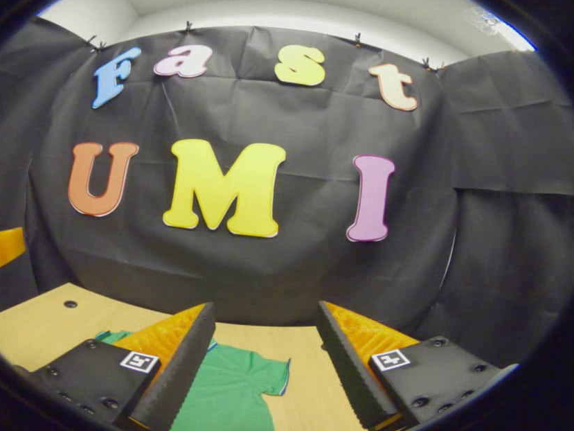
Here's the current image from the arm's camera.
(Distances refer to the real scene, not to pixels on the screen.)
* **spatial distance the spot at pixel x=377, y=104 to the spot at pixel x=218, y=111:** 57.2 centimeters
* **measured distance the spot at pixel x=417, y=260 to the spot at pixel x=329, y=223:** 38.7 centimeters
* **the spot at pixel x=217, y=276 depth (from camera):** 62.2 centimeters
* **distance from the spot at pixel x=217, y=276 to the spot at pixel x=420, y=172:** 80.0 centimeters
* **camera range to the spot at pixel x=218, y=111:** 61.2 centimeters
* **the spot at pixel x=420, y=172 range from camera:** 69.3 centimeters
